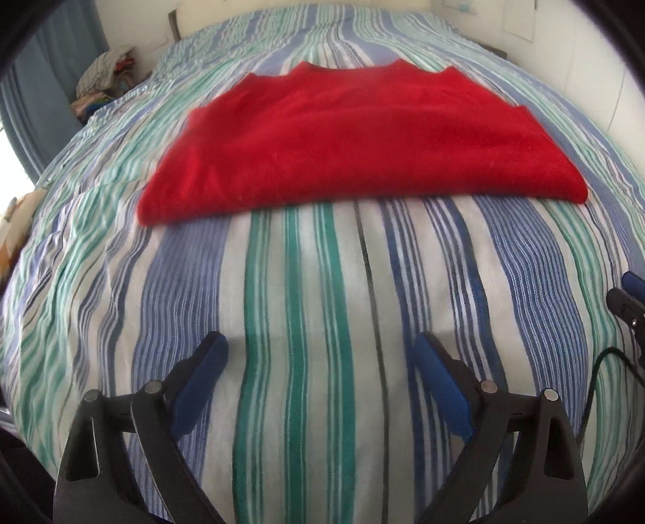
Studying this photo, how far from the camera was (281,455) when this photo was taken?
73 millimetres

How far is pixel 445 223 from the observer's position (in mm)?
117

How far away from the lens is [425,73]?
0.23m

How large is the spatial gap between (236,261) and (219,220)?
0.04m

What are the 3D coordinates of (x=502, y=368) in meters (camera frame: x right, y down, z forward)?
(0.077, 0.043, 0.078)

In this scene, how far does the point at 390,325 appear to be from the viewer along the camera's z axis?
96mm

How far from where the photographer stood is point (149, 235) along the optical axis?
139 mm

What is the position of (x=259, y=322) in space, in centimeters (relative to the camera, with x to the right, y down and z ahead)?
(-2.6, 2.4, 10.3)

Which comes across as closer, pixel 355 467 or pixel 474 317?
pixel 355 467

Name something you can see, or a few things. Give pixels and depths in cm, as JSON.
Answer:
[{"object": "red sweater", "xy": [355, 137], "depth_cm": 13.9}, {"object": "bed", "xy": [315, 302], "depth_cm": 10.4}]

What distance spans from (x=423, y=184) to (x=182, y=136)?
0.19 m

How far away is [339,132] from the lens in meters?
0.14

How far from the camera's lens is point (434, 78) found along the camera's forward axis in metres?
0.22

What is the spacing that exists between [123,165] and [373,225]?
30.1 centimetres

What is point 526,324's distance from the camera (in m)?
0.09

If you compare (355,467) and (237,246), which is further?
(237,246)

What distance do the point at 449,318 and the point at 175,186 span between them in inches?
6.93

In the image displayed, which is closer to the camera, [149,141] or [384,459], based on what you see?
[384,459]
